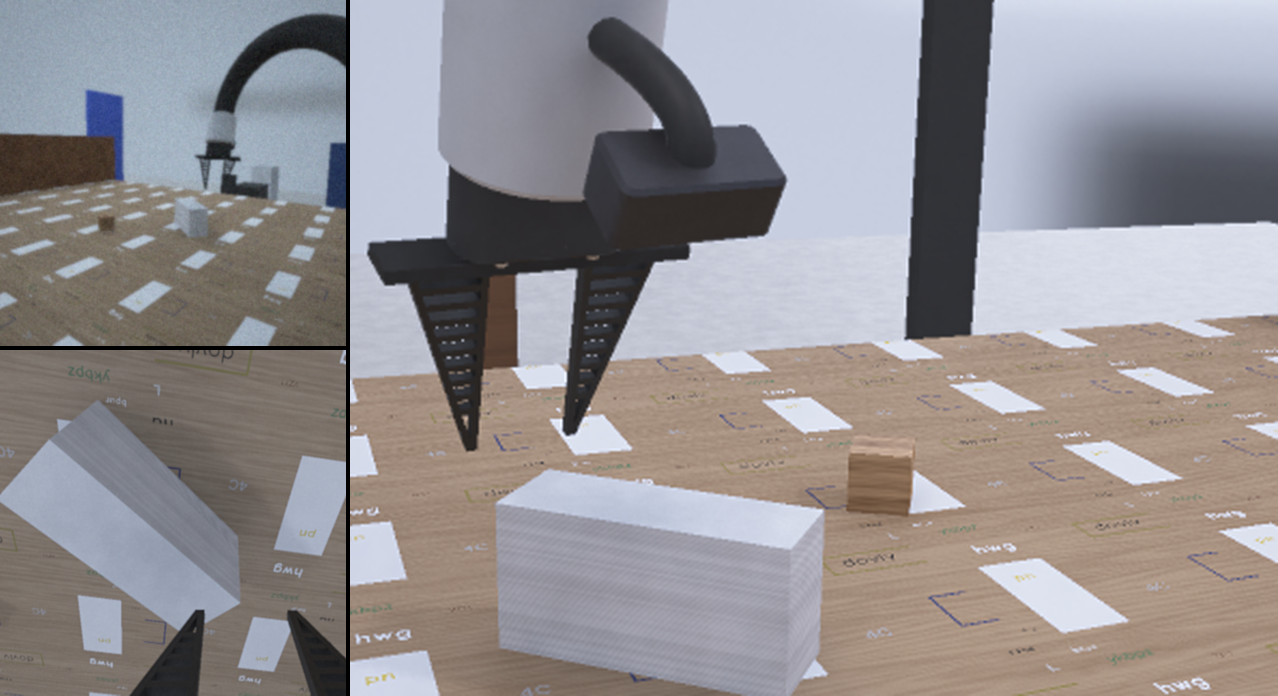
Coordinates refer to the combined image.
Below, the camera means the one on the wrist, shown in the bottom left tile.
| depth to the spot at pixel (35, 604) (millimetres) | 322 |
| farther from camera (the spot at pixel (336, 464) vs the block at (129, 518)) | spot at pixel (336, 464) |
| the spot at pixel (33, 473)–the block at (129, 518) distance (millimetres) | 48 |
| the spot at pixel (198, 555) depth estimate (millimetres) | 193 |
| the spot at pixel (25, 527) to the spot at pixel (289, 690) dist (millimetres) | 305 |
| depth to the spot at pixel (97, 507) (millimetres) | 172 |
